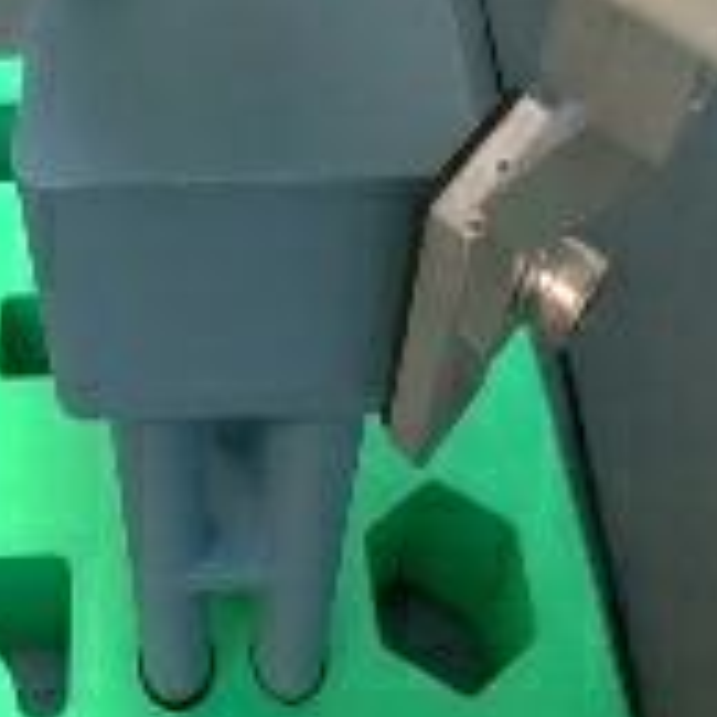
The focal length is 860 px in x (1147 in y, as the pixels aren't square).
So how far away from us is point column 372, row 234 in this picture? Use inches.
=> around 5 inches
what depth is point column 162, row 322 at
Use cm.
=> around 14 centimeters
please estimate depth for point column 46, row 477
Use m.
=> around 0.25 meters
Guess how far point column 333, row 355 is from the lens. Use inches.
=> around 6 inches
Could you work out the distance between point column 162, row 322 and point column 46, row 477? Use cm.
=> around 14 centimeters
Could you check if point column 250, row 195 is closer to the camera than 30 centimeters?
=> yes
